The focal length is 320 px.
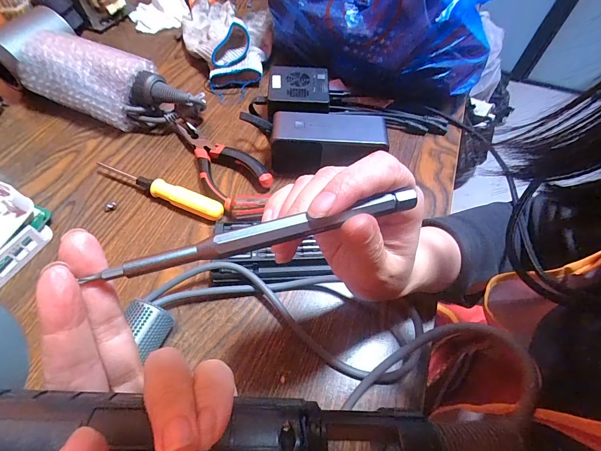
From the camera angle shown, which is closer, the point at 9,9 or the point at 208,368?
the point at 208,368

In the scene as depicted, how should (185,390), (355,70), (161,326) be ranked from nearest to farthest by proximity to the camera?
(185,390) < (161,326) < (355,70)

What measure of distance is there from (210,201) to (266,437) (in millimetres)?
262

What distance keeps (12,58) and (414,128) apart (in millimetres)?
513

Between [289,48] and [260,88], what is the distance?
0.07 metres

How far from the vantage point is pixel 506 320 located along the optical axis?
0.33 meters

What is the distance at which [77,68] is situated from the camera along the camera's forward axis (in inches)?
15.08

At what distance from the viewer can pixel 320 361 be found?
0.896 ft

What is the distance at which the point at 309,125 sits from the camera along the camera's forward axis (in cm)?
35.3

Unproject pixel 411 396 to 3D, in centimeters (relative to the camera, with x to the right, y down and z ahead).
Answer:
(9.1, 14.0, 26.1)

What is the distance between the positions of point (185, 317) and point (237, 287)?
5.2 cm

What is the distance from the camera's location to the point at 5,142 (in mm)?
397

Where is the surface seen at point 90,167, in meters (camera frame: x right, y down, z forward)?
(-0.249, -0.069, 0.379)

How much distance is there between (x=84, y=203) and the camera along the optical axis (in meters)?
0.35

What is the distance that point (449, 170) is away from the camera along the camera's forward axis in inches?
15.60

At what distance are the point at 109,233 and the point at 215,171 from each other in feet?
0.43

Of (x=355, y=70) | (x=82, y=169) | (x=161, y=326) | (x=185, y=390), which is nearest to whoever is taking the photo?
(x=185, y=390)

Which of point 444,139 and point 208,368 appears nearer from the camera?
point 208,368

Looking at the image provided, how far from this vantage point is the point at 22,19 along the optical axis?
44.7cm

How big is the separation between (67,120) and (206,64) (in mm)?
205

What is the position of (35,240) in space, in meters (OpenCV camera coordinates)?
(-0.256, 0.014, 0.309)

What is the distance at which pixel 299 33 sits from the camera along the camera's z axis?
452 millimetres

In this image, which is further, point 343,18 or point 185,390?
point 343,18
